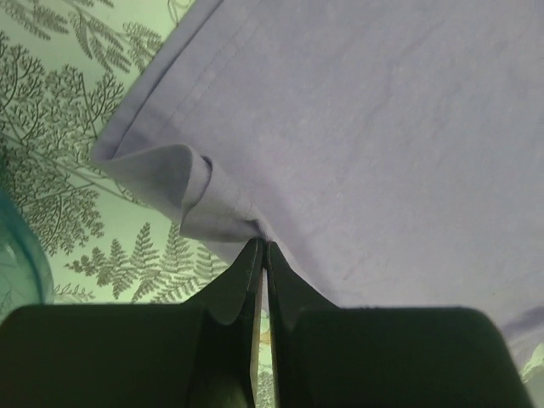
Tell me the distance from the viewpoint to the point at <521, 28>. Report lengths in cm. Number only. 20.4
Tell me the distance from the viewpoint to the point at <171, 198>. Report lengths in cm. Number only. 18.0
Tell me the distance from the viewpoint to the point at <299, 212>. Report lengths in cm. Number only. 22.5
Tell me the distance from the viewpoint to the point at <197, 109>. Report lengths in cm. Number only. 17.0
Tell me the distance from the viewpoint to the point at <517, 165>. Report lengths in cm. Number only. 27.1
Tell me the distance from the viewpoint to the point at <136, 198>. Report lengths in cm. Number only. 18.5
